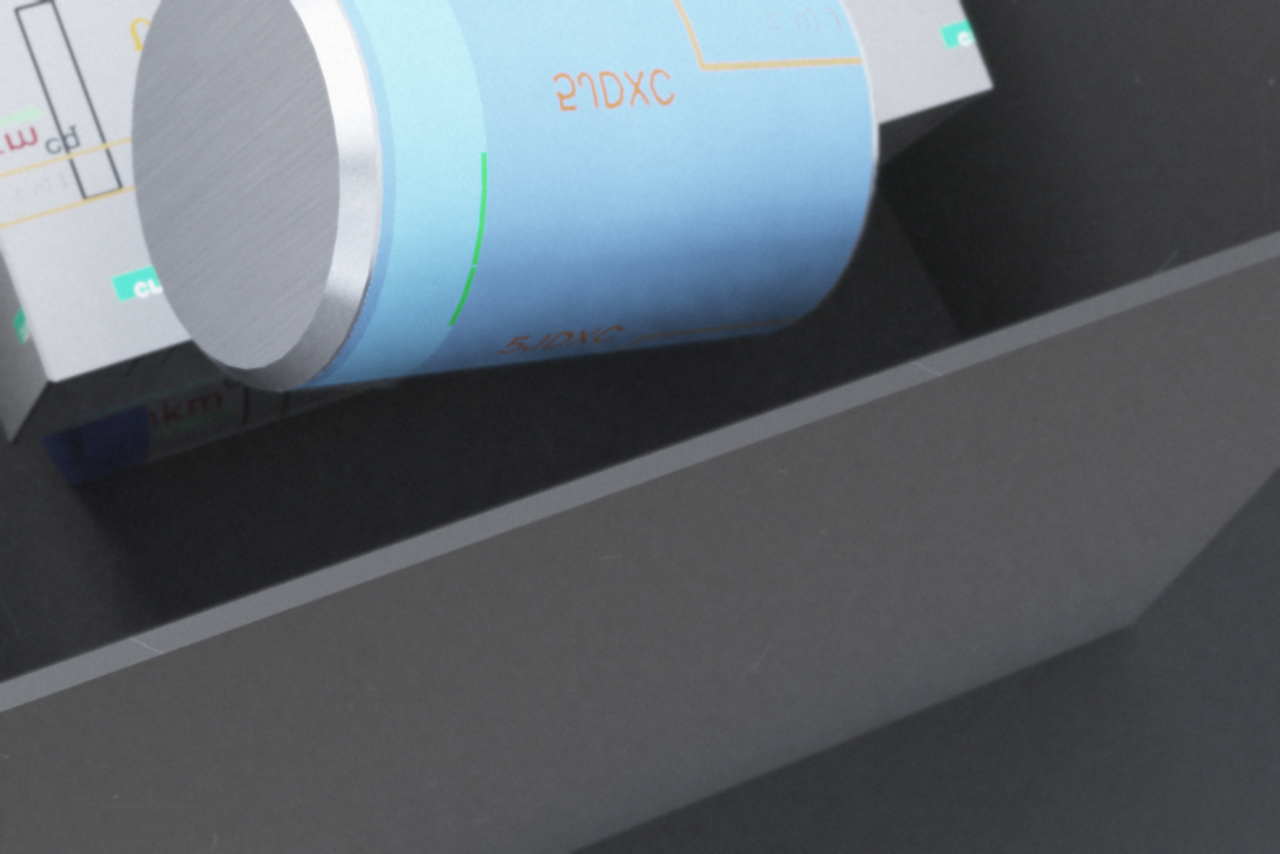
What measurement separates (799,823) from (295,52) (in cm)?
28.0

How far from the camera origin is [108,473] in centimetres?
63.2

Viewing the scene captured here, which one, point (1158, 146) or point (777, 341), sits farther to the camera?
point (777, 341)

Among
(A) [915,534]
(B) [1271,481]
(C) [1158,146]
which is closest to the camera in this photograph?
(A) [915,534]

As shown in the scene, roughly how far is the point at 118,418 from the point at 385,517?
0.078 m

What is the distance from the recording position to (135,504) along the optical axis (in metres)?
0.655

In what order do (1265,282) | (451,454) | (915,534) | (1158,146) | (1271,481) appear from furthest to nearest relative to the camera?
(1271,481) > (451,454) > (1158,146) > (915,534) > (1265,282)

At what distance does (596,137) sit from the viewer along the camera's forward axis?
45.4 centimetres

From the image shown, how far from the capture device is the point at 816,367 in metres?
0.709

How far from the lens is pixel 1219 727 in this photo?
691 mm

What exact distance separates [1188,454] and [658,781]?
13.6cm

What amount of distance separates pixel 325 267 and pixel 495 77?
0.132 feet

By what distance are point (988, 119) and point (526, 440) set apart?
0.439 feet

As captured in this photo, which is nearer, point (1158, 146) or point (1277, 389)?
point (1277, 389)

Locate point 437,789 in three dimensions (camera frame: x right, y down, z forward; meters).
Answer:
(-0.039, 0.069, 0.543)

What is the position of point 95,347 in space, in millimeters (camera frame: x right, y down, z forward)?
(-98, -14, 514)

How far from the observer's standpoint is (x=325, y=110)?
43.1 cm

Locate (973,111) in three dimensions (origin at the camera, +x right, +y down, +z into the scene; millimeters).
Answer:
(80, -75, 682)

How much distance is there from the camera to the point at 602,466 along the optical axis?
0.684m

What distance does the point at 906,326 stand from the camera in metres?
0.720

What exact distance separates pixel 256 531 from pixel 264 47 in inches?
9.13

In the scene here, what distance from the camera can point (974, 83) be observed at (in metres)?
0.584

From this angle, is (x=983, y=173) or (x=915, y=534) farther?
(x=983, y=173)
